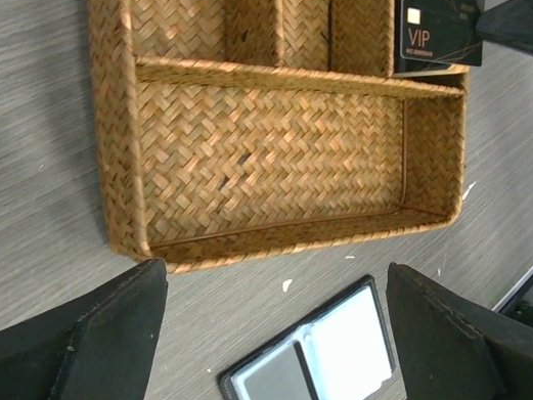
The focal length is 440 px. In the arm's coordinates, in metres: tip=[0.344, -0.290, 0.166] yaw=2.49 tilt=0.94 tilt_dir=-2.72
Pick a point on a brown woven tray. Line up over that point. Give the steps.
Brown woven tray: at (265, 162)
Where the gripper would land: (145, 227)
Offset right in the image ≈ 0.086 m
Offset up in the image ≈ 0.042 m
Image right, in the arm's axes = (cos(yaw), sin(yaw)) = (cos(2.49), sin(2.49)) = (-0.795, 0.606)
Image up, in the arm's axes = (-sin(yaw), cos(yaw)) = (-0.606, -0.795)
Move = offset right · image right + offset up · image up = 0.086 · (-0.795, 0.606) + 0.042 · (-0.606, -0.795) = (-0.094, 0.019) m
New position = tip + move = (0.344, -0.290) + (-0.094, 0.019) = (0.250, -0.271) m
Distance to move = √((-0.094)² + 0.019²) = 0.096 m
Lined up before the move (within 0.02 m)? 0.096 ≥ 0.02, so no
